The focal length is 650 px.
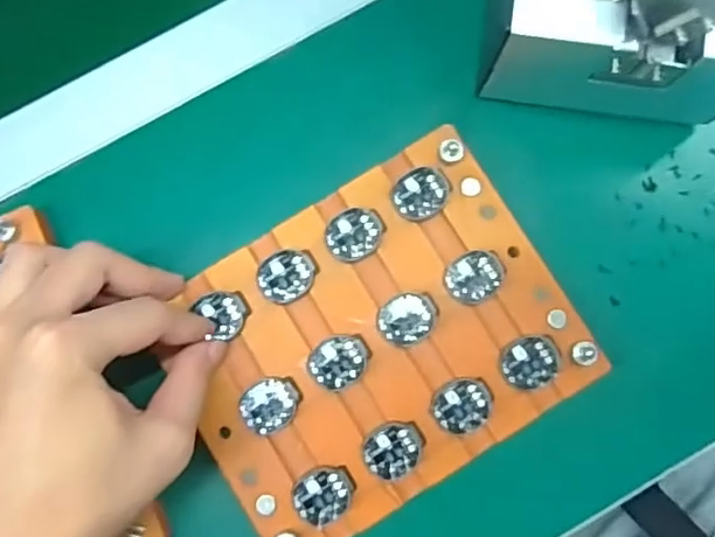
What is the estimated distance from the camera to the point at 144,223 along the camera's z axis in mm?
357

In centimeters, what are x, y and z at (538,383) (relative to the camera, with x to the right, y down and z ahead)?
(8.9, 5.6, 32.1)

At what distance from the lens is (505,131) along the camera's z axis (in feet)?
1.194

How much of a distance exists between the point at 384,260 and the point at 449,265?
32 mm

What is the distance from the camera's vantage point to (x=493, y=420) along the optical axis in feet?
1.051

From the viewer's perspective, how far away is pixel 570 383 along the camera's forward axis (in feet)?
1.050

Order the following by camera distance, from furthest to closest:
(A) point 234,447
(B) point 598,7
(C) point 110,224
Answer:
1. (C) point 110,224
2. (A) point 234,447
3. (B) point 598,7

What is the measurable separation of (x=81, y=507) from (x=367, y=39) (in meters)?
0.272

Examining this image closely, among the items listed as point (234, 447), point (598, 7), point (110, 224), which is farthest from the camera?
point (110, 224)

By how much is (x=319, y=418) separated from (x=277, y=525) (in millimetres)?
54

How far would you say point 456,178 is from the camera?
1.092 ft

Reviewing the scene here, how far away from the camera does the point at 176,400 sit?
0.907 feet

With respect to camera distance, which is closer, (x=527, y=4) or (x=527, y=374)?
(x=527, y=4)

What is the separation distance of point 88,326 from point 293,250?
0.373 feet

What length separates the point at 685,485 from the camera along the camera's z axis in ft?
1.320

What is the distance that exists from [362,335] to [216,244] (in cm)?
10.6

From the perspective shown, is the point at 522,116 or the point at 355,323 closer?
the point at 355,323

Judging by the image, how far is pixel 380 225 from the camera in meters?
0.330

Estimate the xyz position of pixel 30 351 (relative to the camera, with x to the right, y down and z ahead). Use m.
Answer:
(-0.115, 0.029, 0.229)

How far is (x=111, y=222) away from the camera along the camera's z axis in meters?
0.351

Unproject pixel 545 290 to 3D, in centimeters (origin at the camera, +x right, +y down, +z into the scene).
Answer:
(9.3, 1.1, 32.6)

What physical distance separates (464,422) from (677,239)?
0.151 meters
